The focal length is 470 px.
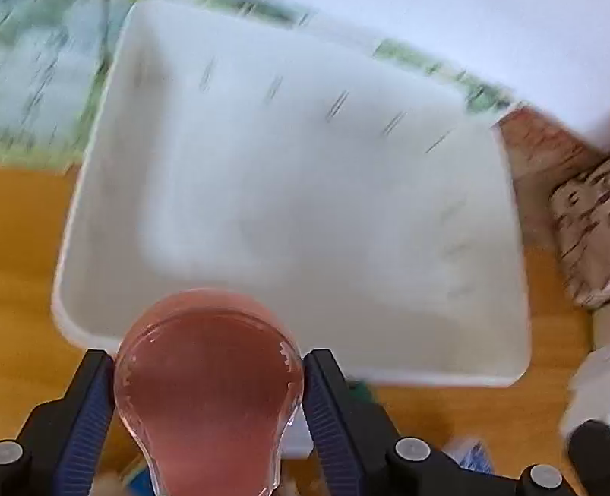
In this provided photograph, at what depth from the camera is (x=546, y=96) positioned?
1.278 feet

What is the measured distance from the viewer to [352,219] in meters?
0.392

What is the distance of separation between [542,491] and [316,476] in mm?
267

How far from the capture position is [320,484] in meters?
0.308

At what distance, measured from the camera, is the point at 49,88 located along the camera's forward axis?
0.322 meters

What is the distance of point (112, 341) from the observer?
20.5 centimetres

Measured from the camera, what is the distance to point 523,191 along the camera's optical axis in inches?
20.16

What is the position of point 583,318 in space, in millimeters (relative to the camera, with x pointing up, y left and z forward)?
(-85, -350, 500)

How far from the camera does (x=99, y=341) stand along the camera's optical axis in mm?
202

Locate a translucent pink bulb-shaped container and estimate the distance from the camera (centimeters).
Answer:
[210, 411], 11.3 centimeters

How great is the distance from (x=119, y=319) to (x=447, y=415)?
0.279m

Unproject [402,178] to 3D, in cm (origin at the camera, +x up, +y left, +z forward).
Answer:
(6.5, -9.3, 43.3)

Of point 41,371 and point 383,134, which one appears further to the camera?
point 383,134

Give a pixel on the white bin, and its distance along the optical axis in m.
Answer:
(493, 342), 0.340 m

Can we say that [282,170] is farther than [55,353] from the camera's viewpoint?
Yes

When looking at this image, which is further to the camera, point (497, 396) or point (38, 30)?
point (497, 396)

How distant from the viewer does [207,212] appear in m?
0.341

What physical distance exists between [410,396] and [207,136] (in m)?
0.268

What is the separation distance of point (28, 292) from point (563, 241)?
553mm
